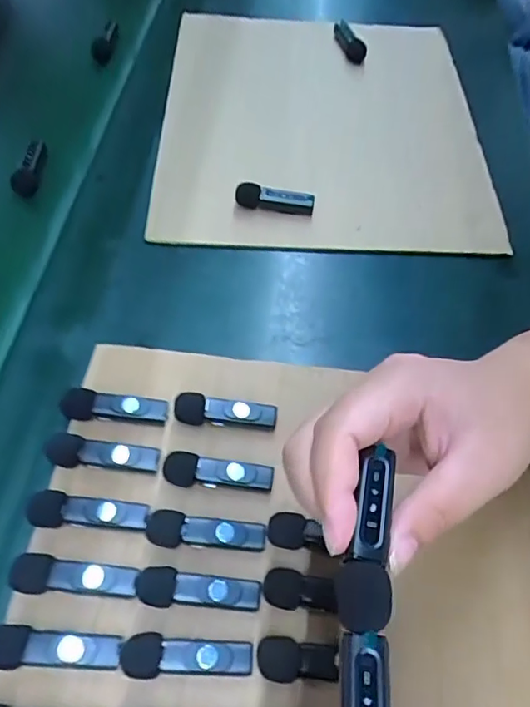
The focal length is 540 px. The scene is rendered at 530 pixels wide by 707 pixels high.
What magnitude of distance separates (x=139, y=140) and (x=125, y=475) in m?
0.361

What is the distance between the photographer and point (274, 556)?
29.5 centimetres

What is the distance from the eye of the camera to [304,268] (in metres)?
0.424

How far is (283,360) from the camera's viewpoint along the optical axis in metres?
0.374

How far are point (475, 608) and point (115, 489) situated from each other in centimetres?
21.3

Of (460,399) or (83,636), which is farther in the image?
(83,636)

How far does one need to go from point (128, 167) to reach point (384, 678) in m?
0.473

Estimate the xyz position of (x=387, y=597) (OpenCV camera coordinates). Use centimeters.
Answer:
(4.1, 8.2, 17.8)

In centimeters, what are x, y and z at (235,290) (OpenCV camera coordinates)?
(-2.2, -4.8, 41.0)

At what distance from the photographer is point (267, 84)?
70.2cm

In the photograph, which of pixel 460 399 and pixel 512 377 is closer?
pixel 460 399

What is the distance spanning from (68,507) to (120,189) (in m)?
0.297

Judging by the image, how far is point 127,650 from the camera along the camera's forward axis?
0.858ft

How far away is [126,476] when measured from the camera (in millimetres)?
318

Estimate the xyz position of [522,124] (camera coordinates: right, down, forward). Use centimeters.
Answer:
(35.5, -31.5, 73.9)

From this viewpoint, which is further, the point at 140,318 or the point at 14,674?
the point at 140,318

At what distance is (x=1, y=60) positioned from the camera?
40.43 inches

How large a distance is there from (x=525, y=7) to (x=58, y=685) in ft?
3.123

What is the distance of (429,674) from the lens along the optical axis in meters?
0.275

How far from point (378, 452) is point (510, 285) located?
286 millimetres

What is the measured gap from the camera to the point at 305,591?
281mm

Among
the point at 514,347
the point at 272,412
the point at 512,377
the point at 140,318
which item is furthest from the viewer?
the point at 140,318

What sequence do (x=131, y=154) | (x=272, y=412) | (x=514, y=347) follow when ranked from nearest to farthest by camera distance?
(x=514, y=347), (x=272, y=412), (x=131, y=154)
